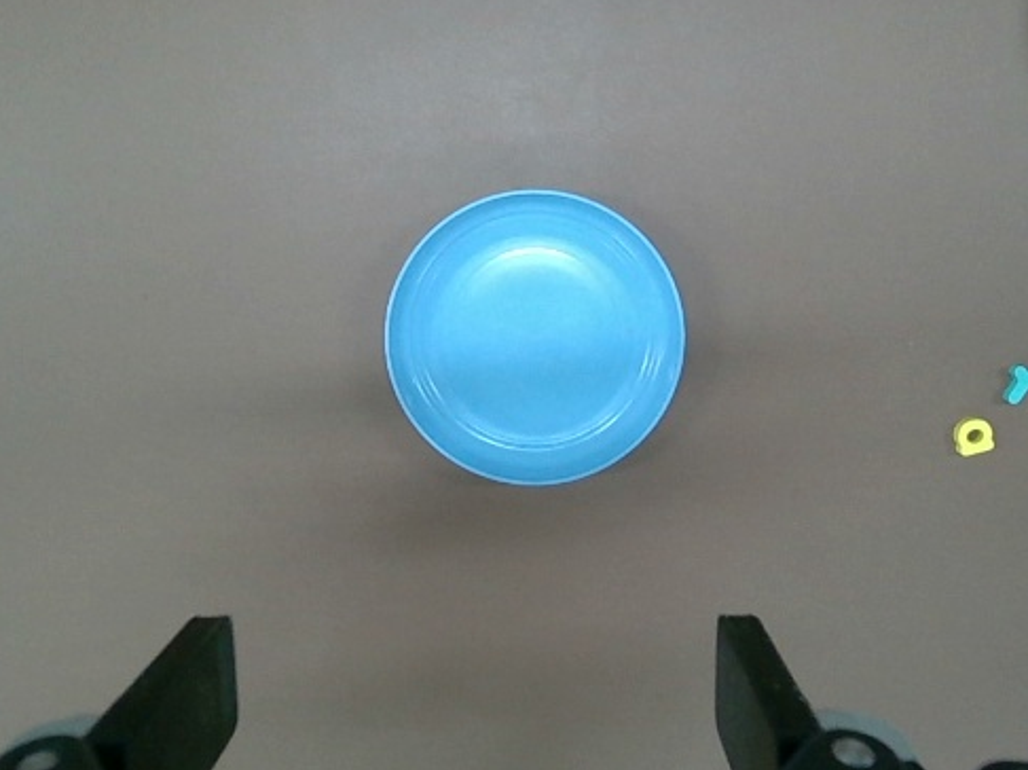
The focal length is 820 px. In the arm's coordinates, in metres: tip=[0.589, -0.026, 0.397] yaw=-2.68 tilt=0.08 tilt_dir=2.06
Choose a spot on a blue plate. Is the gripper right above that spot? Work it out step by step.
Blue plate: pixel (536, 337)
Going straight down, the gripper lands at: (512, 318)
Gap right in the picture ≈ 0.016 m
Gap up in the picture ≈ -0.013 m
Picture right, in the arm's axes = (cos(yaw), sin(yaw)) = (cos(-2.68), sin(-2.68)) = (-0.895, -0.445)
Picture up, in the arm's axes = (-sin(yaw), cos(yaw)) = (0.445, -0.895)
Move = gap right × picture right + gap up × picture up = 0.016 × (-0.895, -0.445) + (-0.013) × (0.445, -0.895) = (-0.020, 0.005) m
Target = tip + move = (0.589, -0.026) + (-0.020, 0.005) = (0.569, -0.021) m
Distance to move = √((-0.020)² + 0.005²) = 0.021 m
Lined up (within 0.02 m)? 0.021 ≥ 0.02, so no
